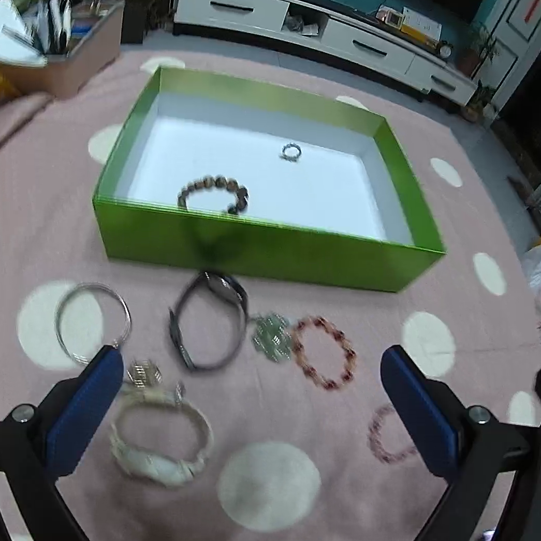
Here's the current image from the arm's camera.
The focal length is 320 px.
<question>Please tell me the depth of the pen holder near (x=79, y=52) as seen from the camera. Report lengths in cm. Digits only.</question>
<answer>30.9</answer>
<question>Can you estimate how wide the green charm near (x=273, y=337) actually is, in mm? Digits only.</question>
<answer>31</answer>
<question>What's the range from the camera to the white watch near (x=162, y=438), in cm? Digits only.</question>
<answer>18.3</answer>
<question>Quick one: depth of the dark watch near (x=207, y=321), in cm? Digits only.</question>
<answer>23.7</answer>
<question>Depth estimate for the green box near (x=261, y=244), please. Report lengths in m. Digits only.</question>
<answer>0.222</answer>
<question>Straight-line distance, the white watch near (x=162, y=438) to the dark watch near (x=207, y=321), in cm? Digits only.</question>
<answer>9.4</answer>
